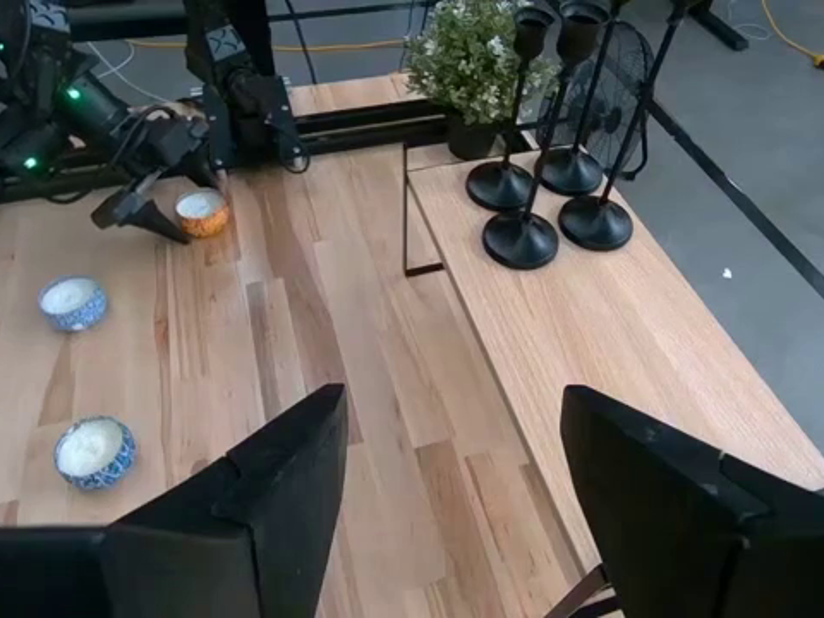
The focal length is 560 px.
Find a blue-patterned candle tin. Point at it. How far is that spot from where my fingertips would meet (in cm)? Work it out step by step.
Where the fingertips would meet: pixel (466, 404), depth ≈ 10.9 cm
Blue-patterned candle tin: pixel (102, 428), depth ≈ 49.9 cm
Forward = object depth − fingertip depth = 49.9 − 10.9 = 39.0 cm
Right of the fingertips ≈ -29.2 cm
Down from the fingertips ≈ 8.9 cm
Total distance = √(forward² + right² + down²) = √(39.0² + (-29.2)² + 8.9²) = 49.5 cm
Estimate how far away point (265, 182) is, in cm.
77.1
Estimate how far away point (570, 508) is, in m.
0.361
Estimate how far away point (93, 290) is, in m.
0.598
